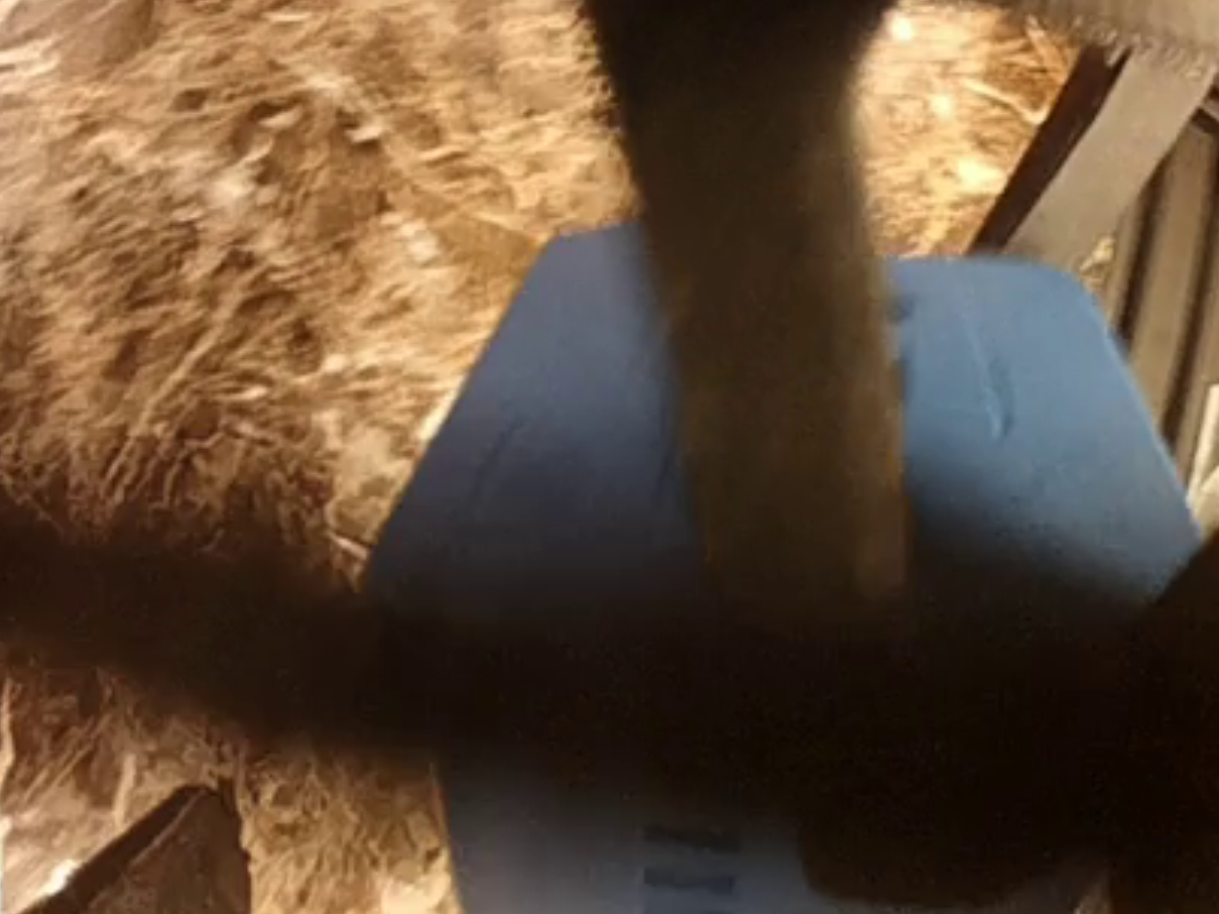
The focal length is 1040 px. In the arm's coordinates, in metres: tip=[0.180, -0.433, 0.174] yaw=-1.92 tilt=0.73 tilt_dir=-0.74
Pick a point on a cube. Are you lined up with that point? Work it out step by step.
Cube: at (996, 452)
Spot straight below the gripper: (481, 685)
Gap right in the image: about 0.020 m
Gap up in the image: about 0.038 m
Image right, in the arm's axes = (cos(yaw), sin(yaw)) = (cos(-1.92), sin(-1.92)) = (-0.342, -0.940)
Image up, in the arm's axes = (-sin(yaw), cos(yaw)) = (0.940, -0.342)
Move = gap right * image right + gap up * image up = 0.020 * (-0.342, -0.940) + 0.038 * (0.940, -0.342) = (0.029, -0.032) m
New position = tip + move = (0.180, -0.433) + (0.029, -0.032) = (0.209, -0.465) m
Distance to move = sqrt(0.029^2 + (-0.032)^2) = 0.043 m
Lined up (within 0.02 m)? 0.043 >= 0.02, so no
